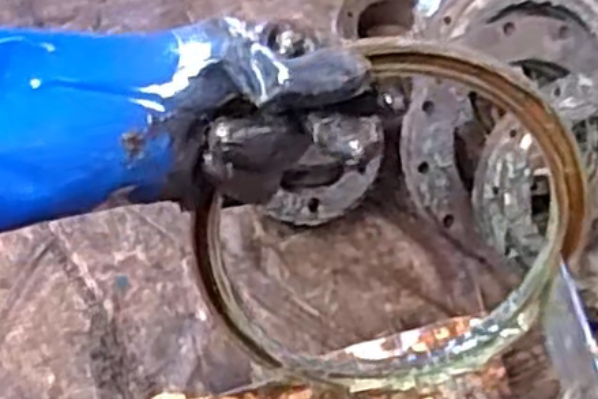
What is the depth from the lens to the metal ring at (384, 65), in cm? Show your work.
Opposite edges: (534, 83), (268, 366)
True size across the view ≈ 19.6 cm
Size in pixels = √((534 − 268)² + (366 − 83)²) = 388 px
Focal length ≈ 890 px
Depth = focal length × true size / size in pixels = 890 × 19.6 / 388 = 45.0 cm
